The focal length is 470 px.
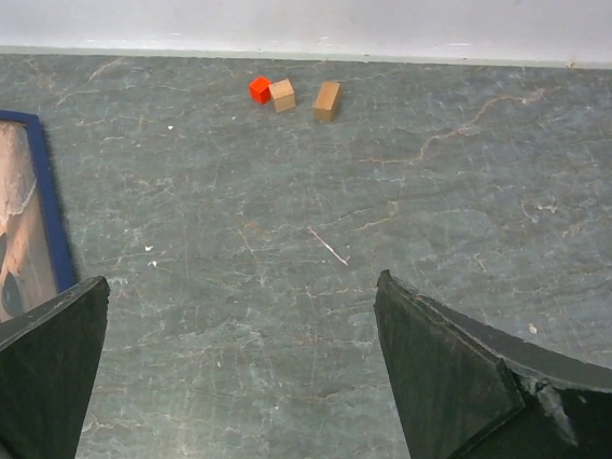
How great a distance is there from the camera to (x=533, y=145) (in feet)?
2.028

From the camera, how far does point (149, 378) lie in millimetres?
508

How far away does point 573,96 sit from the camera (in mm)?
650

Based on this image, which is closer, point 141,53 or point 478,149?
point 478,149

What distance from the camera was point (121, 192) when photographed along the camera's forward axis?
2.081 feet

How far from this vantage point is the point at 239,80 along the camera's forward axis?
0.718 meters

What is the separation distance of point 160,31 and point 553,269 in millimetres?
671

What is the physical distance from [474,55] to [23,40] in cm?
78.8

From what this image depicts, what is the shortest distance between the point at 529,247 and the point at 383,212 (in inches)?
6.44

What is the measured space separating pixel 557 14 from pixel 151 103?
22.51 inches

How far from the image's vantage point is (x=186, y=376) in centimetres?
50.8

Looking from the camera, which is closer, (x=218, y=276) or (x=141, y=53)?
(x=218, y=276)

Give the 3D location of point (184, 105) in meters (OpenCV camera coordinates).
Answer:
(-0.188, -0.192, 0.703)

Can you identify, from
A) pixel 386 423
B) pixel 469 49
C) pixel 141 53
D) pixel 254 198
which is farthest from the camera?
pixel 141 53

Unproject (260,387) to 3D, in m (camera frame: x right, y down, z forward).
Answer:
(-0.050, 0.170, 0.498)

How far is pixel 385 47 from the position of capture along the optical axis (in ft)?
2.341

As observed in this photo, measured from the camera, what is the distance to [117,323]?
542 millimetres

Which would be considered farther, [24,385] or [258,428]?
[258,428]

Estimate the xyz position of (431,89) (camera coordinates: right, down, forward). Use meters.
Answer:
(0.171, -0.194, 0.676)

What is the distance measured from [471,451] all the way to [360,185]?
1.736ft

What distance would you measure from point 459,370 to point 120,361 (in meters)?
0.508

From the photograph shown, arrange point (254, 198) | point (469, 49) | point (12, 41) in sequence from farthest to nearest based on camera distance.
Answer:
1. point (12, 41)
2. point (469, 49)
3. point (254, 198)

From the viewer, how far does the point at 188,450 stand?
0.471 m
